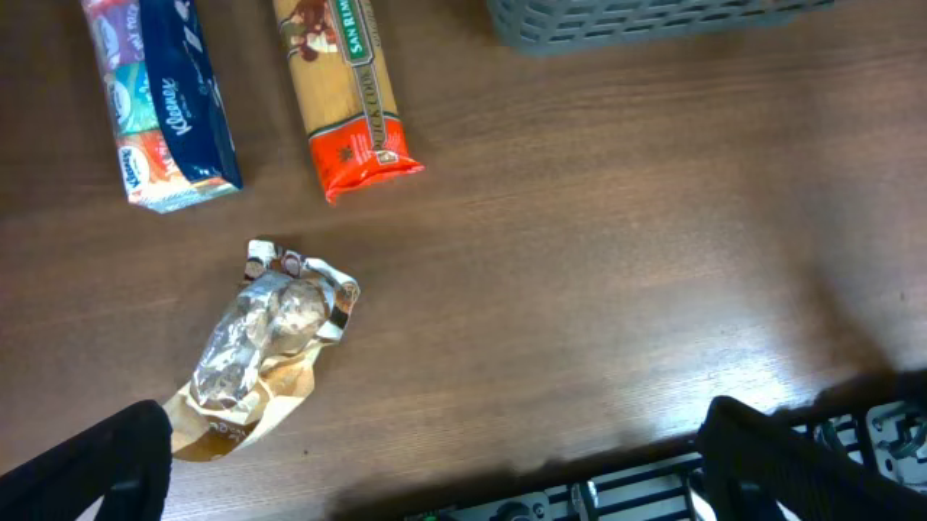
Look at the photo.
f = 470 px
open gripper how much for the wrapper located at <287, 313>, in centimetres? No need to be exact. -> 9 centimetres
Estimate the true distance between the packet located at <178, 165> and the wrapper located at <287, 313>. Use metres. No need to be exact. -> 0.14 metres
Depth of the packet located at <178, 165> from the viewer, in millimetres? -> 357 millimetres
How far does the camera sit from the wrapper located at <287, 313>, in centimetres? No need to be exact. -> 36 centimetres
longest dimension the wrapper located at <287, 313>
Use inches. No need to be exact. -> 7 inches
